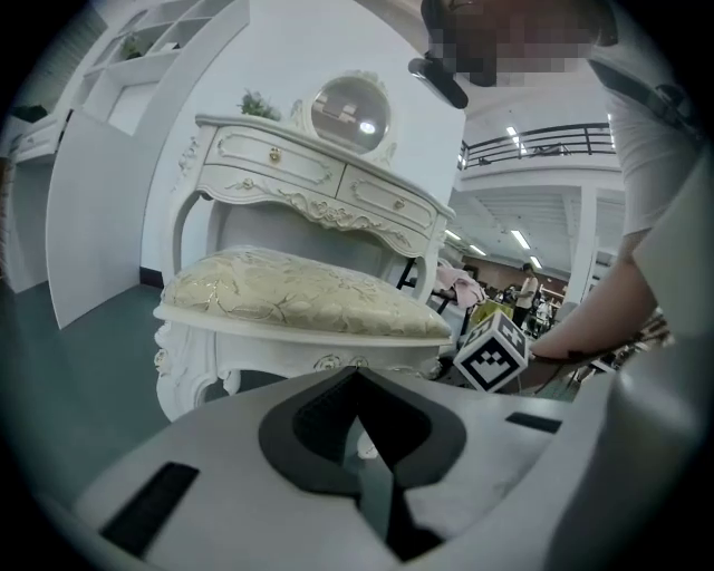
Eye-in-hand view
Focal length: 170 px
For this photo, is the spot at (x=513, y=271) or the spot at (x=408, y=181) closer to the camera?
spot at (x=408, y=181)
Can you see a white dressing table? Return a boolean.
True
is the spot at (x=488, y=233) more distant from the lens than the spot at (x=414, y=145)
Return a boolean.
True
